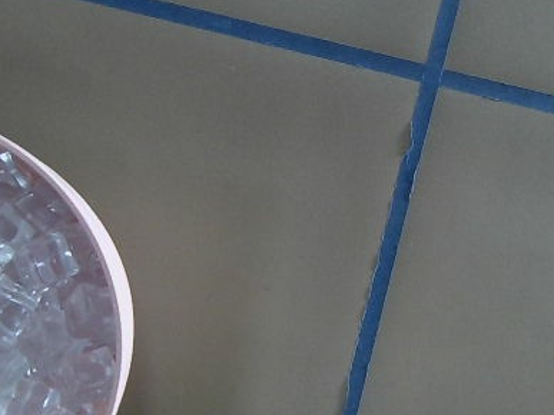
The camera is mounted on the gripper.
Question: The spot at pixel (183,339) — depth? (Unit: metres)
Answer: 0.385 metres

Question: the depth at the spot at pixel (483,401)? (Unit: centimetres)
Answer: 36.8 centimetres

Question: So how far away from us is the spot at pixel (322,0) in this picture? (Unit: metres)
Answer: 0.377 metres

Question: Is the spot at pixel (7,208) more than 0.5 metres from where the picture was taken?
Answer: no

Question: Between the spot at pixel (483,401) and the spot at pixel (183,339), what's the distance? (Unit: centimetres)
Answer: 17.6 centimetres

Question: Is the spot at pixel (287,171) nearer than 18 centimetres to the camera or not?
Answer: no

